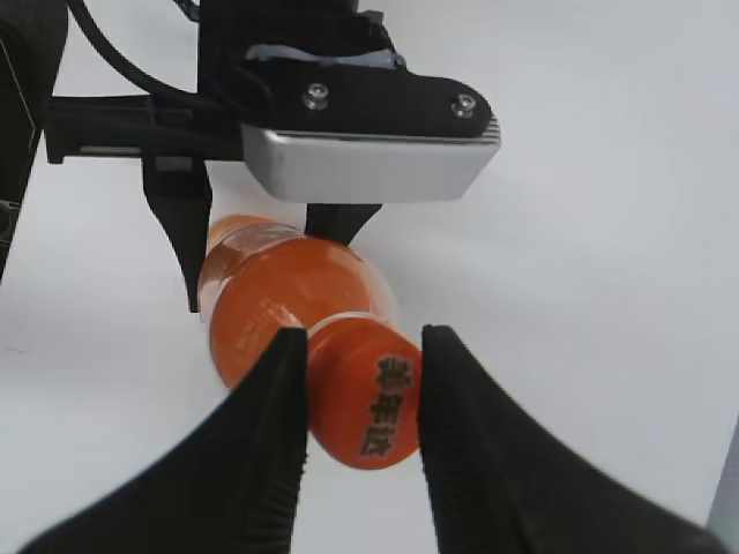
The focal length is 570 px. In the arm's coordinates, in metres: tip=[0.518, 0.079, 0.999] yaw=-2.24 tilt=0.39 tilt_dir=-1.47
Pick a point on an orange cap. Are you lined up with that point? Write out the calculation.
Orange cap: at (372, 402)
Where the gripper would land: (366, 374)
Offset right in the picture ≈ -0.002 m
Offset up in the picture ≈ -0.003 m
Picture right, in the arm's axes = (cos(yaw), sin(yaw)) = (cos(-2.24), sin(-2.24)) = (-0.620, -0.784)
Picture up, in the arm's axes = (-sin(yaw), cos(yaw)) = (0.784, -0.620)
Move = offset right × picture right + offset up × picture up = -0.002 × (-0.620, -0.784) + (-0.003) × (0.784, -0.620) = (-0.001, 0.003) m
Target = tip + move = (0.518, 0.079) + (-0.001, 0.003) = (0.517, 0.082) m
Distance to move = √((-0.001)² + 0.003²) = 0.003 m
Lined up (within 0.02 m)? 0.003 < 0.02, so yes
